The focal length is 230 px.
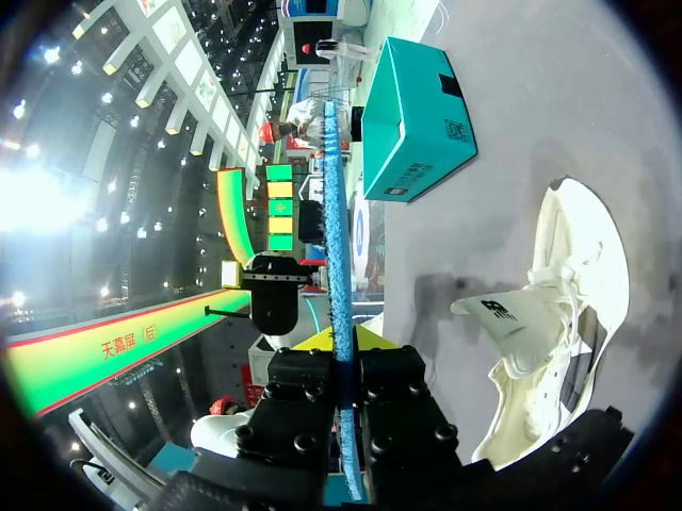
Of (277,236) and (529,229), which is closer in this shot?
(529,229)

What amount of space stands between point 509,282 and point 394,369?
11.05 inches

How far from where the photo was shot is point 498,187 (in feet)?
0.913

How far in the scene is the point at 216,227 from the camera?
22.599ft

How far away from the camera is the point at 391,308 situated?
811mm

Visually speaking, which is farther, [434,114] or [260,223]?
[260,223]

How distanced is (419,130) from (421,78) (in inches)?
5.29

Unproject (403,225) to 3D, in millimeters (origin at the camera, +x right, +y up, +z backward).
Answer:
(187, 64, -721)

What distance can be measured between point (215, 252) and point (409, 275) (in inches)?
307.72

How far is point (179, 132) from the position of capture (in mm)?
4461

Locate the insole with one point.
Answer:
(337, 244)

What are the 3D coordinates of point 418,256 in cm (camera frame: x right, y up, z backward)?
(19.8, -3.1, -59.7)

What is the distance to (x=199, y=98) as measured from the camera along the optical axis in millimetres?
4648

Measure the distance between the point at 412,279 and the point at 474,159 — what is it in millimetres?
388

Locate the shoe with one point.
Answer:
(554, 309)

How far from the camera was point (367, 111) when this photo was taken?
2.028 ft

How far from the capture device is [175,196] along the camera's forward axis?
15.997ft

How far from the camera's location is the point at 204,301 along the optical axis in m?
6.114

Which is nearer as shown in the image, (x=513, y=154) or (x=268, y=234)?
(x=513, y=154)
